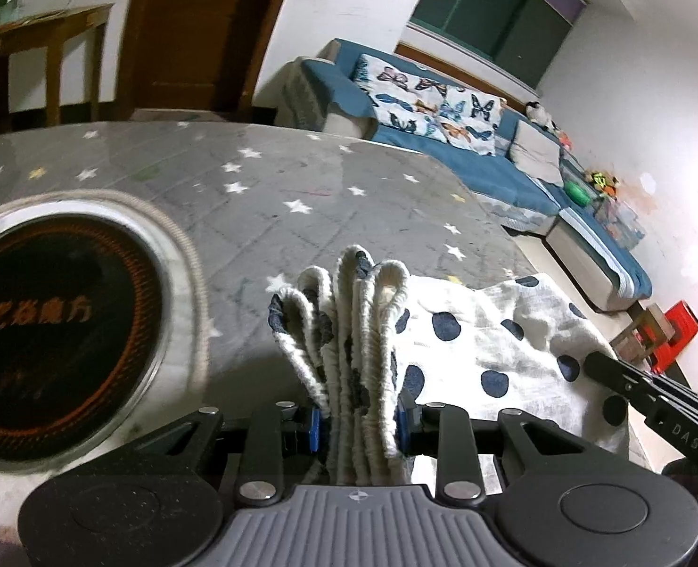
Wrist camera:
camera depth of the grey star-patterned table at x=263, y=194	353 millimeters.
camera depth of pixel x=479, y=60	2395 millimeters.
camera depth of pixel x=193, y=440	73 millimeters.
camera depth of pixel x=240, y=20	1570 millimeters.
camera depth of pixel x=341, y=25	1641 millimeters.
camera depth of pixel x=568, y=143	2666 millimeters.
